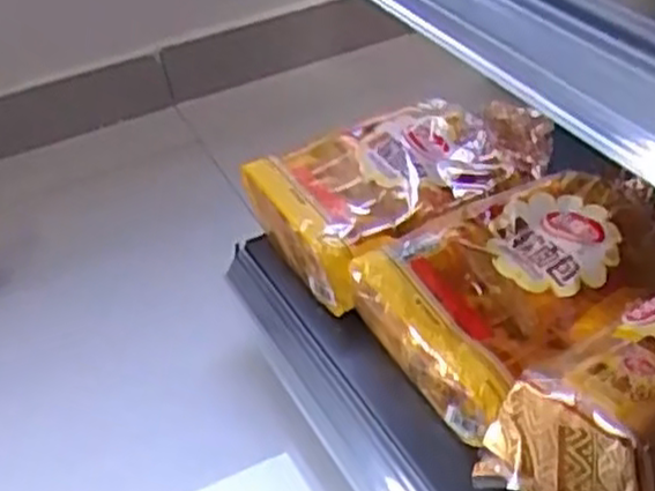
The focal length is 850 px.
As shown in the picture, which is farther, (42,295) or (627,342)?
(42,295)

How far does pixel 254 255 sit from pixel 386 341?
19.1 centimetres

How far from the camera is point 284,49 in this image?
43.80 inches

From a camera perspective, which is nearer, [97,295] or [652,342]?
[652,342]

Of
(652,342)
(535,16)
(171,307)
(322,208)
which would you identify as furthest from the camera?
(171,307)

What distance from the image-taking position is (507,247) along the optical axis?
0.628m

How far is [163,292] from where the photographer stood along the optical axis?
33.96 inches

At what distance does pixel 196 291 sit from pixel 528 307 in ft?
1.155

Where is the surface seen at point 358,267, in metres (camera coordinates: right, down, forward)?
(0.024, 0.017, 0.636)

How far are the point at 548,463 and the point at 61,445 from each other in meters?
0.534

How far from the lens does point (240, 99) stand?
1168 mm

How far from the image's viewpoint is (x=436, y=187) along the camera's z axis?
0.721 meters

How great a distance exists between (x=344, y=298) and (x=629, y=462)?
275mm

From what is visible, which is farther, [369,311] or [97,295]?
[97,295]

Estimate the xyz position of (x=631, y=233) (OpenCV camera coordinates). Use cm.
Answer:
(22.8, -0.9, 62.6)

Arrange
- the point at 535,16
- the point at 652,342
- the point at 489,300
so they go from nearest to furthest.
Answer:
the point at 535,16, the point at 652,342, the point at 489,300

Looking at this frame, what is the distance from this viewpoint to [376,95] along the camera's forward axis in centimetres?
116.2

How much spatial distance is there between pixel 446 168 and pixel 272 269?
0.178 metres

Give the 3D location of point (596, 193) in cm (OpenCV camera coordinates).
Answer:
(20.9, -4.0, 65.1)

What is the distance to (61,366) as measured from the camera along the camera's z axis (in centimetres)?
87.8

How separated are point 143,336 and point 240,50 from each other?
426 millimetres

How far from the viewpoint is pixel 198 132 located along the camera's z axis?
1155 millimetres

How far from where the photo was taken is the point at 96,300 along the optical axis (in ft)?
2.982
